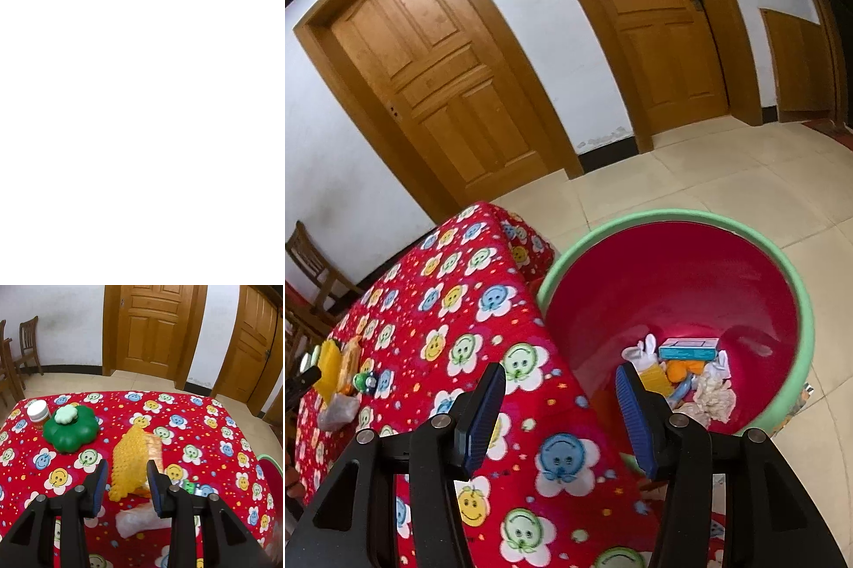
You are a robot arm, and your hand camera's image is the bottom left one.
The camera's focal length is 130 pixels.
Input: How much distance separates the camera from the white-lidded jar at pixel [37, 413] in inches?
Output: Roughly 6.6 inches.
Input: How far does the red smiley-flower tablecloth at pixel [196, 437] lie from the point of view of this shot in inches?
Output: Around 9.1 inches.
Input: How far does the camera sit from the orange wrapper at pixel [155, 450] in inches?
Output: The depth is 6.9 inches.
Input: hey which is further back, the green flower-shaped container at pixel [71, 431] or pixel [101, 328]
Output: Pixel [101, 328] is the more distant one.
Input: Looking at this photo, is pixel [97, 345] farther from the camera than pixel [140, 524]? Yes or no?
Output: Yes
Input: Which is at less depth: pixel [138, 372] or pixel [95, 351]?
Output: Pretty sure it's pixel [95, 351].
Input: Can you tell how far pixel [94, 335] is from the camera in inches?
Output: 45.1 inches.
